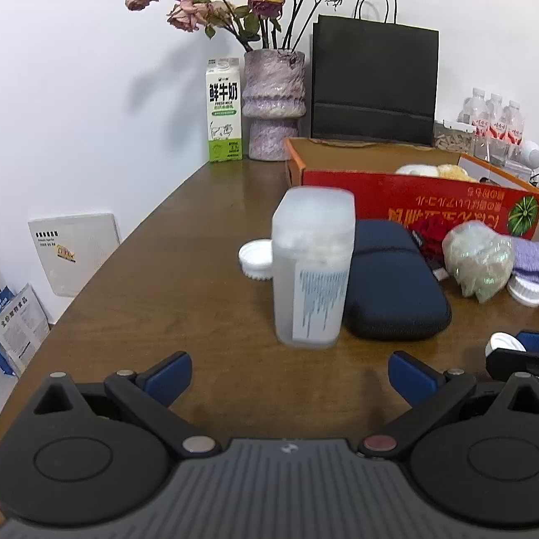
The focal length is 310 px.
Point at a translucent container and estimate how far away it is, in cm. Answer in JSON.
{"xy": [312, 236], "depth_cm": 14.9}
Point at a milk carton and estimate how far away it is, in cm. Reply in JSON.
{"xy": [222, 74], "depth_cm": 52.8}
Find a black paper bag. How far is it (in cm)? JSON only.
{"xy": [375, 74], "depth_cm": 50.7}
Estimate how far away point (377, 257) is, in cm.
22.8
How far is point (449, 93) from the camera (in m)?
0.595
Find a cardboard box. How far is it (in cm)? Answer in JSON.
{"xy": [508, 205], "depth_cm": 29.8}
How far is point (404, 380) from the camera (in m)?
0.121
